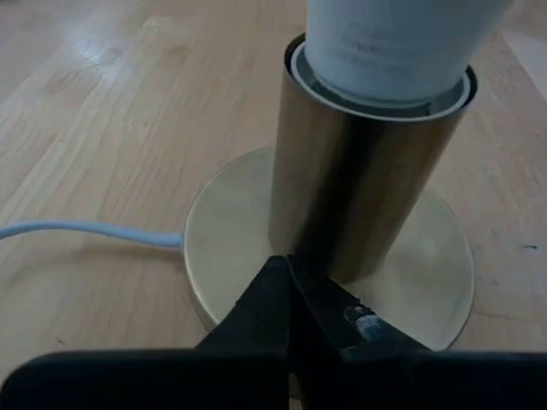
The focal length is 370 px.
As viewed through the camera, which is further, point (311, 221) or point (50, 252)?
point (50, 252)

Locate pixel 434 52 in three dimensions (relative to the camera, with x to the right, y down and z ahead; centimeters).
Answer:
(2.8, -2.7, 6.7)

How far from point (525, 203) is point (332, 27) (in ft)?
0.51

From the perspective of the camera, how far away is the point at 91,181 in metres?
0.17

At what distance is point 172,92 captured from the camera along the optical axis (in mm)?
227

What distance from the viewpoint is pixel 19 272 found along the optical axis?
0.452 ft

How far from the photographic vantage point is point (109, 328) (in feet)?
0.41

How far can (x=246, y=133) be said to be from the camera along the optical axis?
205mm

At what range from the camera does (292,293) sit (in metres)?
0.08

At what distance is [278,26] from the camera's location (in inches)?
11.76

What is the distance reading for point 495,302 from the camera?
14.2cm

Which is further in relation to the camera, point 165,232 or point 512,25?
point 512,25

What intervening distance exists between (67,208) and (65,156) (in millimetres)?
37

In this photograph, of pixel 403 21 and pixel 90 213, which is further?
pixel 90 213

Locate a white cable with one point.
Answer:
[19,229]

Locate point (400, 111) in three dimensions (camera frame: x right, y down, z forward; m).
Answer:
(0.026, -0.019, 0.077)

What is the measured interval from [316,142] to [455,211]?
0.381ft
